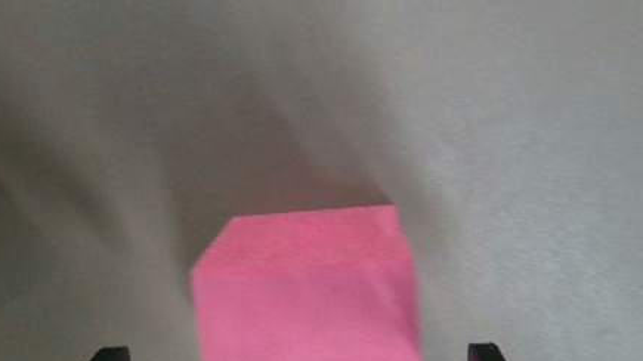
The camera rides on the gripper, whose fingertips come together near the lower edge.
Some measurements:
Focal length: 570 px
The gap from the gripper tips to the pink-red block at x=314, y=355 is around 0.5 in.
